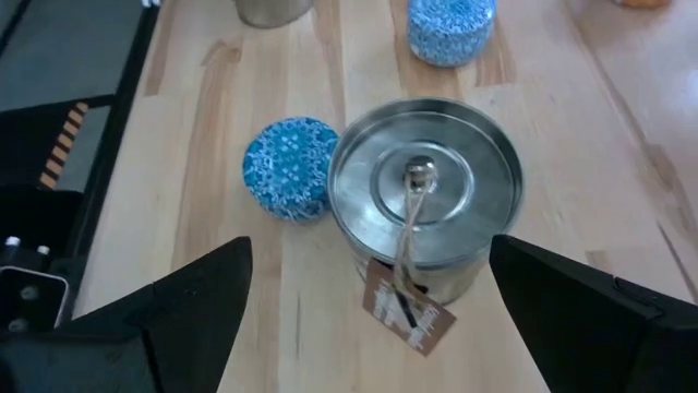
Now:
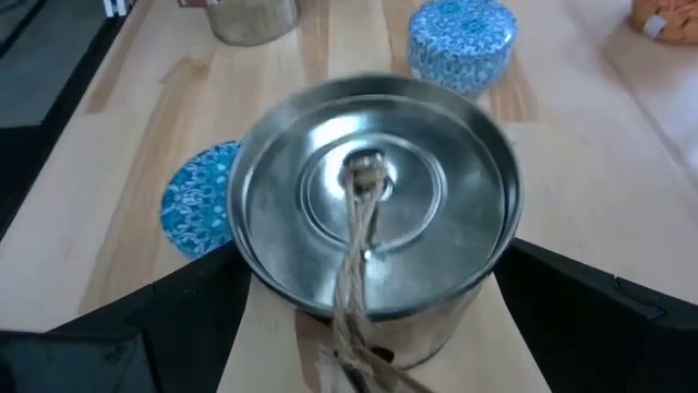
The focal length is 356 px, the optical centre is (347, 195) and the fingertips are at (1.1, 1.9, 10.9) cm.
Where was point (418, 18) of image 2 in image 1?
[415, 2]
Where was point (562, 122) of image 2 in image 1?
[534, 83]
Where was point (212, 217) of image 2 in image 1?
[281, 176]
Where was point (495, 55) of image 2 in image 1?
[477, 32]
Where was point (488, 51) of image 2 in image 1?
[471, 30]
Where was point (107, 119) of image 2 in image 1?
[163, 100]
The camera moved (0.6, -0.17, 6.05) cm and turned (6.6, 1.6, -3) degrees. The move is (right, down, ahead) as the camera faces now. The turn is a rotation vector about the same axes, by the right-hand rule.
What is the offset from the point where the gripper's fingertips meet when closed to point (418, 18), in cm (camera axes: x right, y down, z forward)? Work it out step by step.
Same point in image 1: (415, 2)
Lens distortion: small
Corrected for the turn = (415, 2) rotated by (-6.6, -1.6, 3) degrees = (410, 56)
Disparity in y = 56 - 18 = 38 px
Pixels from centre = 56 - 195 = -139 px
Depth = (focal length * move down - pixels from centre * move ahead) / disparity = (356 * (-0.17) - (-139) * 6.05) / 38 = (-60.52 - (-840.95)) / 38 = 780.43 / 38 = 20.5 cm
Right of the camera = (x - centre x) * depth / focal length = (418 - 347) * 20.5 / 356 = 4.1 cm
Down from the camera = (y - centre y) * depth / focal length = (18 - 195) * 20.5 / 356 = -10.2 cm
From the fingertips = (right, down, depth) - fingertips = (4.1, -10.2, 20.5) - (1.1, 1.9, 10.9) = (3.0, -12.1, 9.6) cm
Between the fingers? no
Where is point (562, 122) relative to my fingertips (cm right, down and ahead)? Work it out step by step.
Same point in image 1: (534, 83)
Lens distortion: small
Corrected for the turn = (534, 83) rotated by (-6.6, -1.6, 3) degrees = (521, 137)
Disparity in x = 521 - 562 = -41 px
Pixels from centre = 521 - 347 = 174 px
Depth = (focal length * move right - pixels from centre * move ahead) / disparity = (356 * 0.6 - 174 * 6.05) / (-41) = (213.6 - 1052.7) / (-41) = -839.1 / (-41) = 20.5 cm
Right of the camera ~ 12.6 cm
Down from the camera ~ -4.2 cm
From the fingertips = (right, down, depth) - fingertips = (12.6, -4.2, 20.5) - (1.1, 1.9, 10.9) = (11.5, -6.1, 9.6) cm
Between the fingers? no
